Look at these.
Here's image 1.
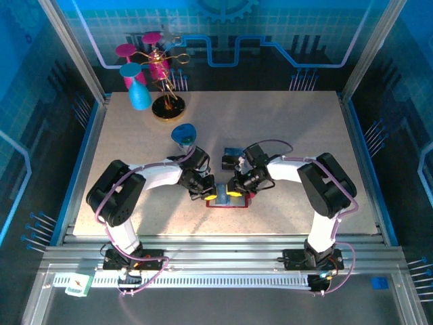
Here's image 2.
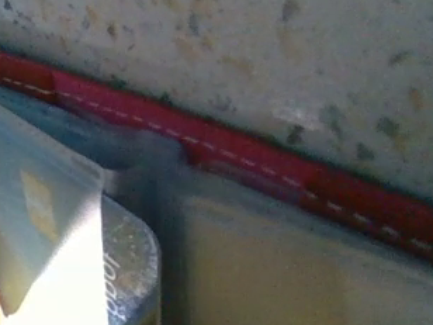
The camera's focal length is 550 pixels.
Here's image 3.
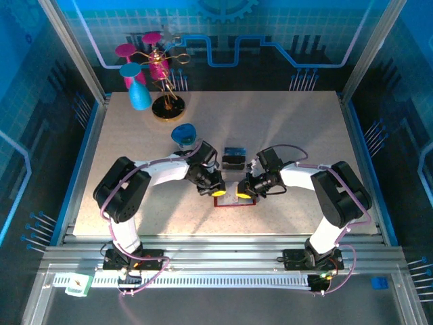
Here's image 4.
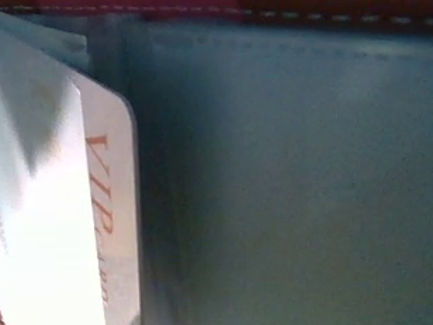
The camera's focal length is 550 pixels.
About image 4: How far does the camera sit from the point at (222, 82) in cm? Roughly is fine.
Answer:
About 8 cm.
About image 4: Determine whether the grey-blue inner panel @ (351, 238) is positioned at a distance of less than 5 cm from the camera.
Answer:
No.
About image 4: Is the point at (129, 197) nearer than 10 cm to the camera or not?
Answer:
Yes.
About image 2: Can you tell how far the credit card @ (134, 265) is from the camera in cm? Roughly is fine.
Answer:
About 7 cm.
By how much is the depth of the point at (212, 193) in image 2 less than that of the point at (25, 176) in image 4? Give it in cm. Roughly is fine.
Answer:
5 cm.
